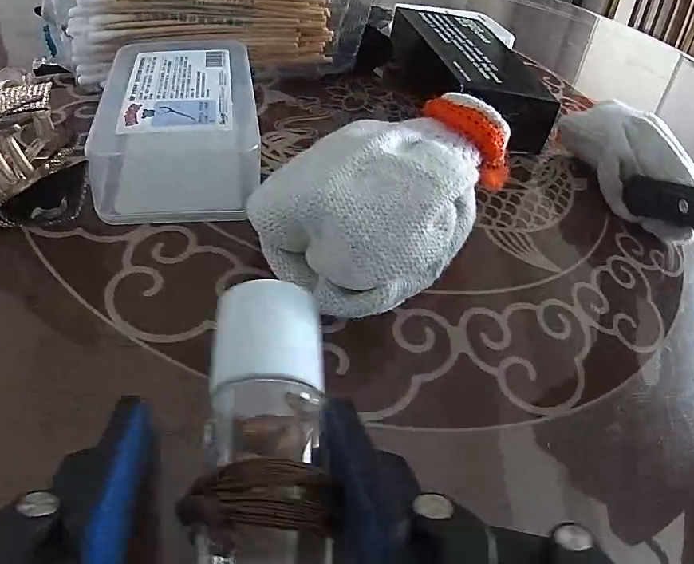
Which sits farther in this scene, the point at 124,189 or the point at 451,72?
the point at 451,72

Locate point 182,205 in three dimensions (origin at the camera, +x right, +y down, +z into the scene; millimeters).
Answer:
(-59, -28, 170)

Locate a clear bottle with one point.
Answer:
(261, 549)

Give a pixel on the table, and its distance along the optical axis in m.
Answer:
[522, 453], 0.142 m

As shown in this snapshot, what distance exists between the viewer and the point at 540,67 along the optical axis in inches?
13.62

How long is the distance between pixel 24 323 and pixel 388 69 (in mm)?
237

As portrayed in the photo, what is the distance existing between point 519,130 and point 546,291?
9.1 cm

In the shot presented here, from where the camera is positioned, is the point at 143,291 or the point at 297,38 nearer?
the point at 143,291

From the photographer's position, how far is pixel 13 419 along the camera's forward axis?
11.4 cm

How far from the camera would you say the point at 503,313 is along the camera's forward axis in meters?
0.175

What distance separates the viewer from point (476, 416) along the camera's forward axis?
147 millimetres

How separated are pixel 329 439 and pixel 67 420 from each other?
0.077 meters

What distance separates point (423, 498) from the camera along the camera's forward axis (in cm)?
8.0

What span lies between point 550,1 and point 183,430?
0.656 m

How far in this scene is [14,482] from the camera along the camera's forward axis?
0.104m

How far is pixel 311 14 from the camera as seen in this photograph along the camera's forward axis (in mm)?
223

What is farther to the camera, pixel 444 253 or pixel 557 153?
pixel 557 153

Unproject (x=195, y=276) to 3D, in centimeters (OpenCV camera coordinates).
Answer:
(-5.1, -0.2, 16.0)

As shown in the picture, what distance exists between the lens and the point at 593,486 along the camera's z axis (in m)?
0.138
